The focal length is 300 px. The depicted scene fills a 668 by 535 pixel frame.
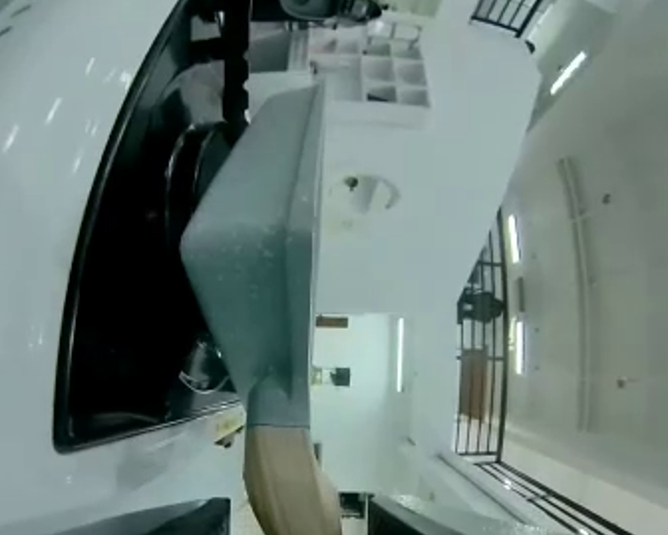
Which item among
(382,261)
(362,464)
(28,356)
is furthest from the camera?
(362,464)

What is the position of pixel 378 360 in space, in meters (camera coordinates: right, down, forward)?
(0.707, 1.413, 4.446)

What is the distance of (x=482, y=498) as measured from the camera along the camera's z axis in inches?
90.00

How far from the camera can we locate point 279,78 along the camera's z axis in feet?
8.069

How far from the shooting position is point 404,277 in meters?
2.650

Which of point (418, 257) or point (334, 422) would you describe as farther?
point (334, 422)

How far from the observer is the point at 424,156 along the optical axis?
112.06 inches

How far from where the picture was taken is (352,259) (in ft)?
8.679

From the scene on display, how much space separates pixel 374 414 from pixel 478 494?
2089 mm

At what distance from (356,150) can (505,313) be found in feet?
10.424

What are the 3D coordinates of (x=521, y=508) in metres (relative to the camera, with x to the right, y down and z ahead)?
(1.753, 1.987, 1.885)

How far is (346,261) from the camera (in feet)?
8.662

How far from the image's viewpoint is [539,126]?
15.533 feet

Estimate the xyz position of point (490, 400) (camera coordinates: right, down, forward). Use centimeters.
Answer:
(234.0, 183.0, 387.0)

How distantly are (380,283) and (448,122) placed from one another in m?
1.777

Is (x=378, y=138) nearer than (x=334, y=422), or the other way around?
(x=378, y=138)

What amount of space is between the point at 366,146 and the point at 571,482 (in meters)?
4.562

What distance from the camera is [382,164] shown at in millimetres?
2806

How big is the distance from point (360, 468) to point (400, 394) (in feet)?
4.523

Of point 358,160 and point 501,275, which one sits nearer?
point 358,160

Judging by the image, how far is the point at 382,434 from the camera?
419.9 centimetres

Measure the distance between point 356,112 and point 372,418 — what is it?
4061mm

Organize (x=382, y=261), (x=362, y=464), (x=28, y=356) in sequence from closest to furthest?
(x=28, y=356)
(x=382, y=261)
(x=362, y=464)
